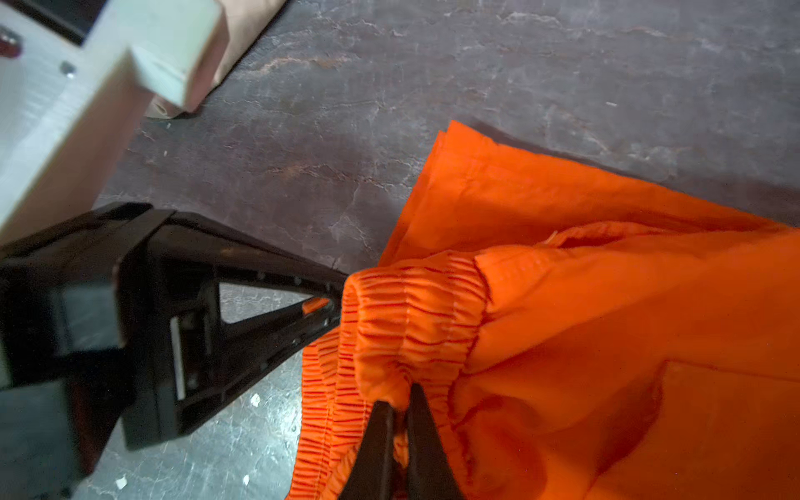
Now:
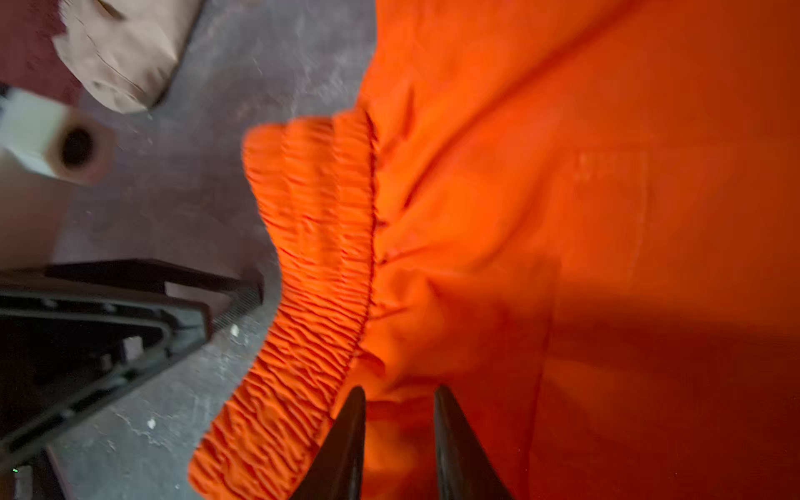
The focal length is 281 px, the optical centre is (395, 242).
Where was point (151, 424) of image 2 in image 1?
[121, 483]
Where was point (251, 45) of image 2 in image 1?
[313, 107]
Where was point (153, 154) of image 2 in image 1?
[168, 170]
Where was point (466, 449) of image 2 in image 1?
on the gripper
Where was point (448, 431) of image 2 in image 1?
on the gripper
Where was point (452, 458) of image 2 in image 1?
on the gripper
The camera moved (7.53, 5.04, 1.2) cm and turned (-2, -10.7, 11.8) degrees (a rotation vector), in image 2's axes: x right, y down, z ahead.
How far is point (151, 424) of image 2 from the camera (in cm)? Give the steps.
Match in image 1: (121, 483)
Lens distortion: small, but non-square pixels can throw off triangulation
Estimated depth ≈ 22.3 cm
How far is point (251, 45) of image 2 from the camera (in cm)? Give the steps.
Match in image 1: (313, 107)
Lens distortion: small, but non-square pixels can throw off triangulation
Estimated depth ≈ 23.6 cm
